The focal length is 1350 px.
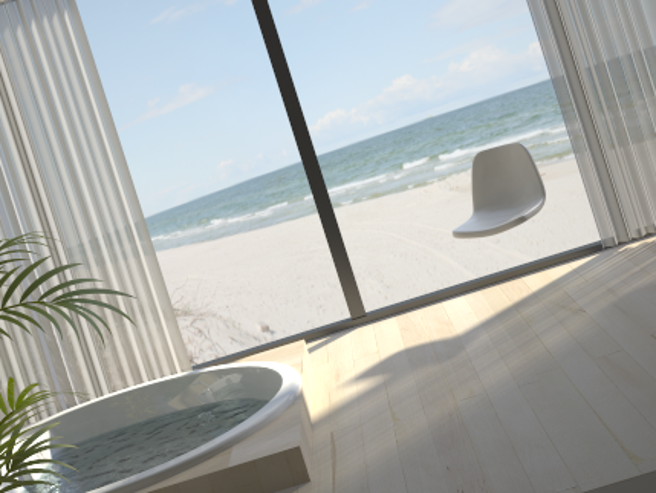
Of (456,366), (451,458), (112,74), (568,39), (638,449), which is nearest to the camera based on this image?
(638,449)

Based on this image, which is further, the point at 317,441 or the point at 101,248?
the point at 101,248

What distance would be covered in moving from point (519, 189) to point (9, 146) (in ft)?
8.05

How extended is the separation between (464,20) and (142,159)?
14.2ft

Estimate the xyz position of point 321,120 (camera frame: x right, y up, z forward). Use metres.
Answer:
(-0.08, 1.58, 16.90)

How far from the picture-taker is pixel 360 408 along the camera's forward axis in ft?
17.5

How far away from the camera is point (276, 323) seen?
56.2 ft

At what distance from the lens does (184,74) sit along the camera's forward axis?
54.6 feet

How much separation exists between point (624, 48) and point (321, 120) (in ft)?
34.5

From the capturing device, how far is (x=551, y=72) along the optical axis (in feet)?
21.5

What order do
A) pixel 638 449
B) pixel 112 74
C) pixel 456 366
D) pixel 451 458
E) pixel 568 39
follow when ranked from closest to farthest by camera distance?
pixel 638 449, pixel 451 458, pixel 456 366, pixel 568 39, pixel 112 74

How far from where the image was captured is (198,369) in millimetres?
6159

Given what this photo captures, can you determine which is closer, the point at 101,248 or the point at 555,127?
the point at 101,248

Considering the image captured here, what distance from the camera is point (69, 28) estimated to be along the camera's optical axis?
6.46 metres

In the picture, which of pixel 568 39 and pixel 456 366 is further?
pixel 568 39

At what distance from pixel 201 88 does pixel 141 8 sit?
1232 millimetres

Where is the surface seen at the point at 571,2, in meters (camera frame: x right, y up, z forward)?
(1.17, 1.17, 6.47)

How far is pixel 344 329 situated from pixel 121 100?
406 inches

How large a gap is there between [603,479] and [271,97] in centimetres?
1328

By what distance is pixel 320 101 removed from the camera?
664 inches

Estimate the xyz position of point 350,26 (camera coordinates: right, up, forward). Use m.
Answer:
(0.29, 2.73, 16.73)

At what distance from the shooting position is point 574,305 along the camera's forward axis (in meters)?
5.86

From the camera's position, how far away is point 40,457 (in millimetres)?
5856
